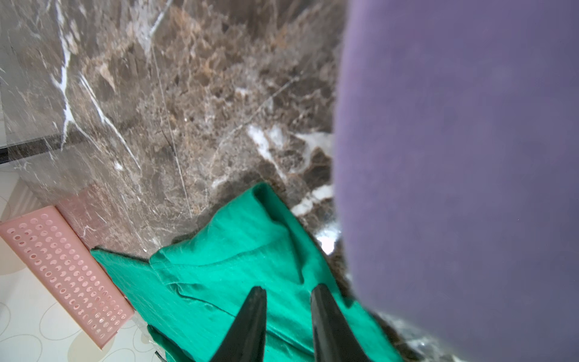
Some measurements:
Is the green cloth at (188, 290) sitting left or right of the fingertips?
Left, judging by the image.
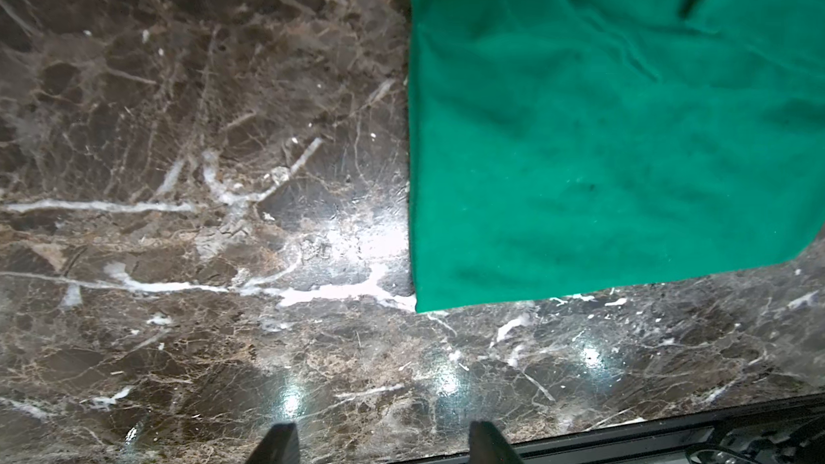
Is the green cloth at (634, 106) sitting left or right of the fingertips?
Right, judging by the image.
